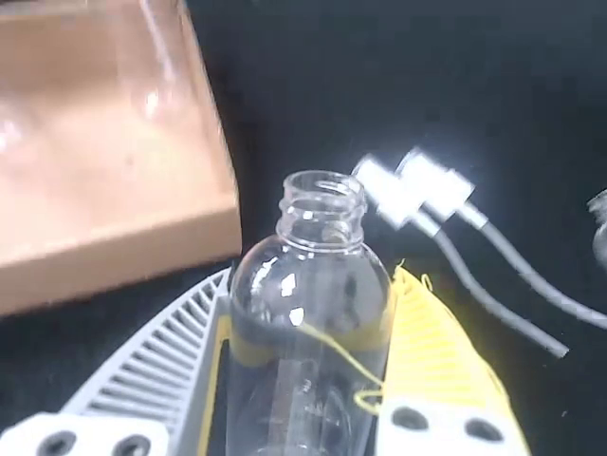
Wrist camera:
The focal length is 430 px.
Operator: What depth does the camera see the open bottle located at (322, 203) at in mm? A rough figure will do. Reply in plain English.
Robot: About 103mm.
Operator: Find the depth of the spot at pixel (132, 203). In mm, please. A rough figure will do. Reply in plain English.
Robot: Looks like 262mm.
Operator: Give the depth of the spot at pixel (504, 427) relative to the camera. In mm, please. A rough figure will do. Reply in plain English.
Robot: Somewhere near 73mm.
Operator: Give me the range from the camera to the spot at pixel (441, 158). In mm, please. A rough figure will do. Reply in plain English.
Robot: About 285mm from the camera.
Operator: Distance from camera to the spot at pixel (392, 259): does it exceed 100mm? Write 1 for yes and 0 for no.
Robot: 1
Operator: is the spot at pixel (77, 375) closer than 500mm to the camera
Write 1 for yes and 0 for no.
Robot: 1
